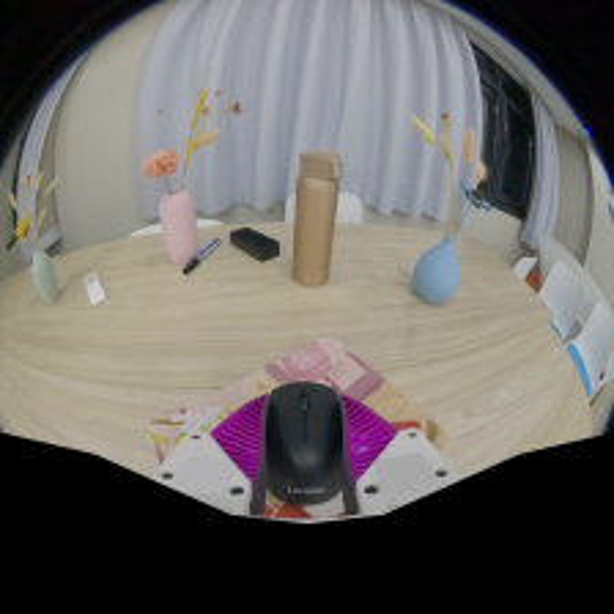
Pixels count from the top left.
Question: How much jaw opening does the brown cylinder near (322, 171) require?
[a] 0.233 m
[b] 0.114 m
[c] 0.056 m
Answer: [c]

Question: Of the brown cylinder near (322, 171) and the small dark mouse near (302, 459), which has the smaller depth?
[a] the small dark mouse
[b] the brown cylinder
Answer: [a]

Question: Say the depth of the pink bottle near (176, 212).
[a] 0.771 m
[b] 0.525 m
[c] 0.243 m
[d] 0.357 m
Answer: [d]

